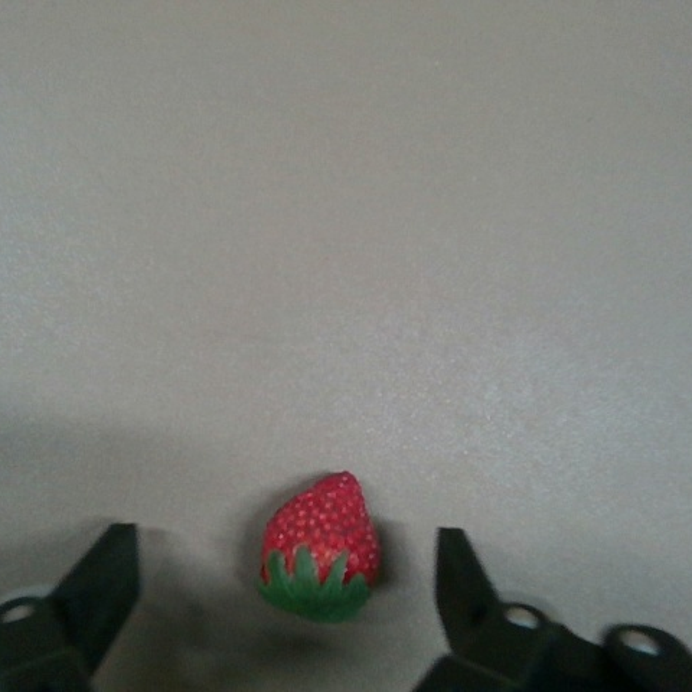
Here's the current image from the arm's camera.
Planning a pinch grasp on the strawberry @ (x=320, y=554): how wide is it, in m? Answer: 0.029 m.
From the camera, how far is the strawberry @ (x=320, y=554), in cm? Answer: 13.3 cm.
